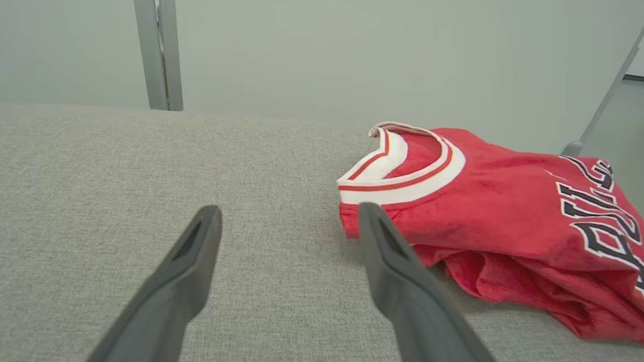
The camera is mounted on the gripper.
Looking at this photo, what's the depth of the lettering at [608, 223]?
From where the picture was taken, the lettering at [608, 223] is about 236 millimeters away.
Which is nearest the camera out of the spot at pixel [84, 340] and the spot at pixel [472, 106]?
Comparing how far the spot at pixel [84, 340] and the spot at pixel [472, 106] are from the camera, the nearer is the spot at pixel [84, 340].
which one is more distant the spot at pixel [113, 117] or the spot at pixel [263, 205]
In this photo, of the spot at pixel [113, 117] and the spot at pixel [263, 205], the more distant one is the spot at pixel [113, 117].
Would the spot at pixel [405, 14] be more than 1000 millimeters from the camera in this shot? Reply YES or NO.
NO
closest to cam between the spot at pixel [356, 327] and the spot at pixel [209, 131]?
Of the spot at pixel [356, 327] and the spot at pixel [209, 131], nearest the camera position is the spot at pixel [356, 327].
